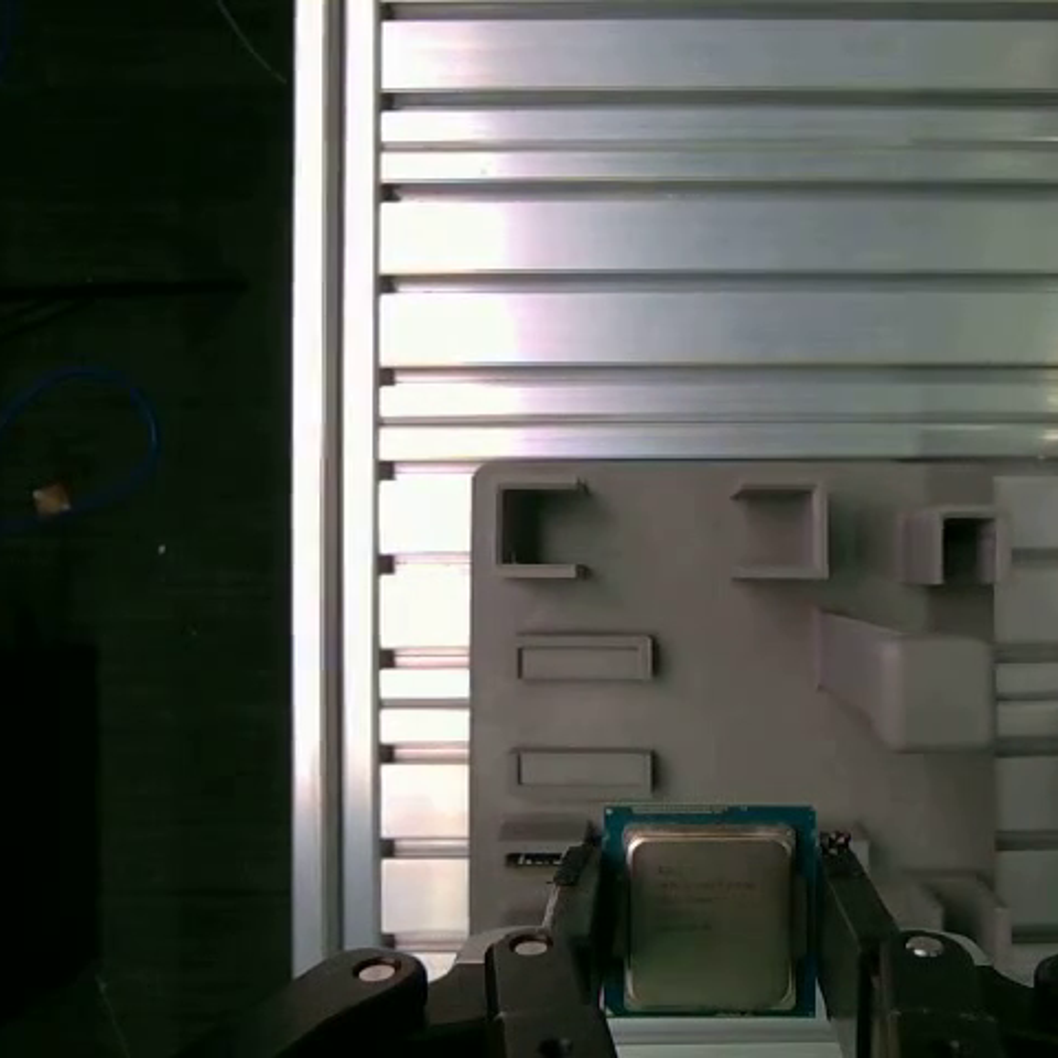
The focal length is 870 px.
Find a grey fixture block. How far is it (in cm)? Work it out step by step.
Pixel: (920, 688)
Opposite edges: (893, 748), (913, 635)
Span in pixels = √((913 - 893)² + (748 - 635)²) = 115 px
Physical span ≈ 3.0 cm
Depth = focal length · physical span / span in pixels = 870 · 3.0 / 115 = 22.7 cm
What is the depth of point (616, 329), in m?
0.37
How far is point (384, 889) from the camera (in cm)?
36.6
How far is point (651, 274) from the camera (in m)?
0.37
